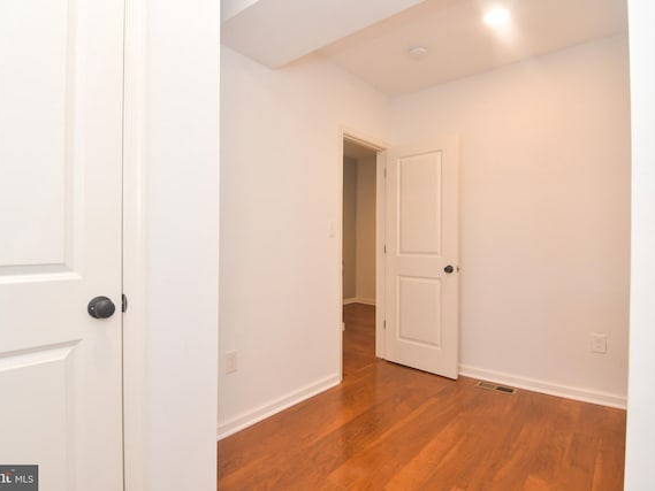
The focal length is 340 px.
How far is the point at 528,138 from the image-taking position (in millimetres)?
2689

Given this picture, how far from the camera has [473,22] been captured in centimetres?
223

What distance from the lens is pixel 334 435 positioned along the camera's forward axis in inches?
78.7

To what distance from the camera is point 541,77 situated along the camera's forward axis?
2.63m

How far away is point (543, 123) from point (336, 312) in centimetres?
219

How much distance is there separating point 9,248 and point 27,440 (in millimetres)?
540

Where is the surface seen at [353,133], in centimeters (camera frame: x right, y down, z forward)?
(23, -97, 295)

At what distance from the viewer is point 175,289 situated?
117 cm

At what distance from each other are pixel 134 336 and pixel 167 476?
0.50 meters

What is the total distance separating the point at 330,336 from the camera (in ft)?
9.00

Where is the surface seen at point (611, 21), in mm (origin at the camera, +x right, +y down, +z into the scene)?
(1847, -1457, 2213)

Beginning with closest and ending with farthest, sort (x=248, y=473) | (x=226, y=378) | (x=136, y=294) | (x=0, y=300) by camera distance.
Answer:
(x=0, y=300) → (x=136, y=294) → (x=248, y=473) → (x=226, y=378)

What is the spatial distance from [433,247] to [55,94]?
2.69 meters

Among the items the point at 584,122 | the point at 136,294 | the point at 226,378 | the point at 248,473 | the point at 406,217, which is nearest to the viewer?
the point at 136,294

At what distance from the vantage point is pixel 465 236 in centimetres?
301

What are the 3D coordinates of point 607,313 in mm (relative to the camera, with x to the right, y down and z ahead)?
(1968, 479, 2396)

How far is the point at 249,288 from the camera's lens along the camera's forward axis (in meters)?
2.15

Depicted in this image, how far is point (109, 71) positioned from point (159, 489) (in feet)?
4.48

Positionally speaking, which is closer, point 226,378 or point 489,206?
point 226,378

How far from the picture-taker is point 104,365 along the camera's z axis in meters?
1.06

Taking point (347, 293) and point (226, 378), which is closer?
point (226, 378)

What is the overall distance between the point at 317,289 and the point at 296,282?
0.75ft

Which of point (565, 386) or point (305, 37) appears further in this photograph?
point (565, 386)
